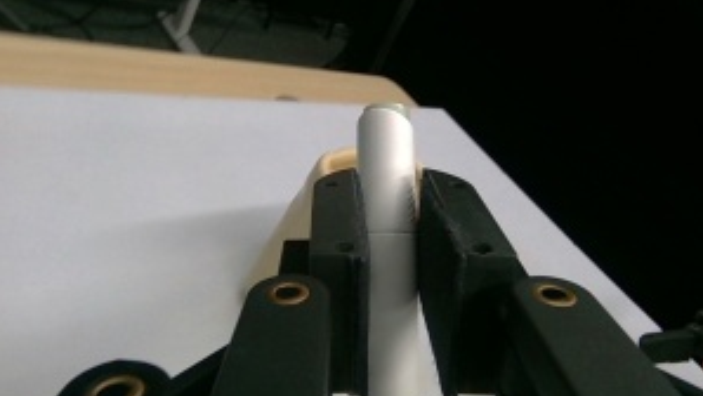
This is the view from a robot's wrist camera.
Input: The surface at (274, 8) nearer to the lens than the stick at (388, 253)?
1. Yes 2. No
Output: 2
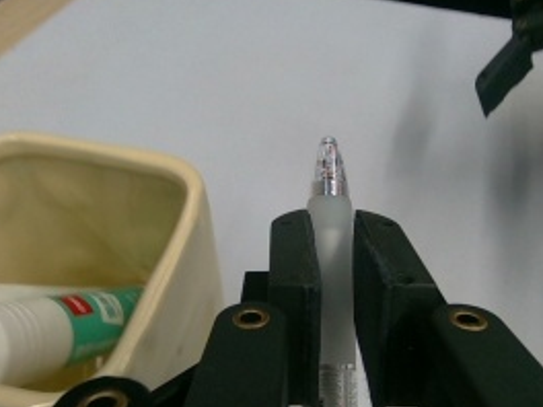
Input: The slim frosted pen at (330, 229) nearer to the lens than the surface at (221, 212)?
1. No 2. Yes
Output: 2
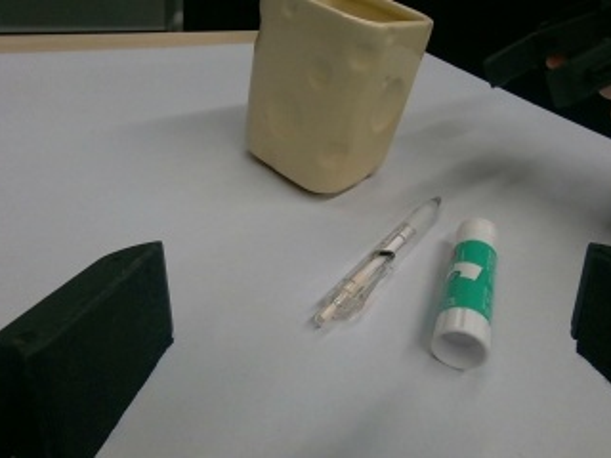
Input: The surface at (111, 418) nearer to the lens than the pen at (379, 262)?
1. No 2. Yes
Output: 2
